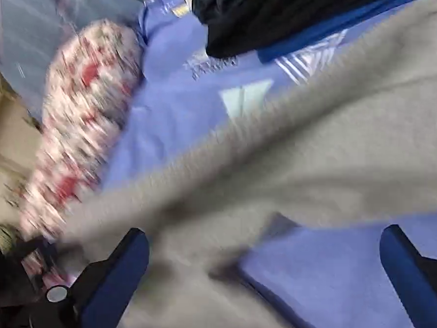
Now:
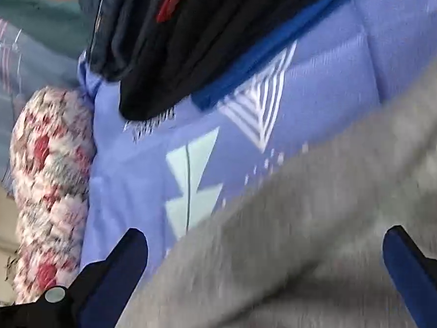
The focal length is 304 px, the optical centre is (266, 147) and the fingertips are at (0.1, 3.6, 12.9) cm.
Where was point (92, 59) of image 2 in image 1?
[198, 3]
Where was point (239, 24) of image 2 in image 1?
[313, 7]
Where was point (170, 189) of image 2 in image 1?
[220, 121]
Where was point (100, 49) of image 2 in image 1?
out of view
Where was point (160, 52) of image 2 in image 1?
[252, 12]
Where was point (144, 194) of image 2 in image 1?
[190, 124]
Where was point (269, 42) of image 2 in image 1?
[328, 24]
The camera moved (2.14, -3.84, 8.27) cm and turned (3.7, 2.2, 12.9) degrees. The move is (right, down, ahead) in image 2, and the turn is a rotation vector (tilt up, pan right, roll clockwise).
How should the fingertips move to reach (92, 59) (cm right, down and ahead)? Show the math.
In image 1: (198, 3)
Lens distortion: too large to triangulate
Estimated depth: about 18.5 cm
Right of the camera: about -12.5 cm
Down from the camera: about -6.3 cm
From the fingertips = (right, down, depth) - fingertips = (-12.5, -6.3, 18.5) - (0.1, 3.6, 12.9) = (-12.6, -9.9, 5.6) cm
Would closing now pinch that exact spot? no
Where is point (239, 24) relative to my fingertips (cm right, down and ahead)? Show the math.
In image 1: (313, 7)
Lens distortion: too large to triangulate
Estimated depth: about 17.2 cm
Right of the camera: about -1.6 cm
Down from the camera: about -7.4 cm
From the fingertips = (right, down, depth) - fingertips = (-1.6, -7.4, 17.2) - (0.1, 3.6, 12.9) = (-1.7, -11.0, 4.3) cm
Would closing now pinch that exact spot? no
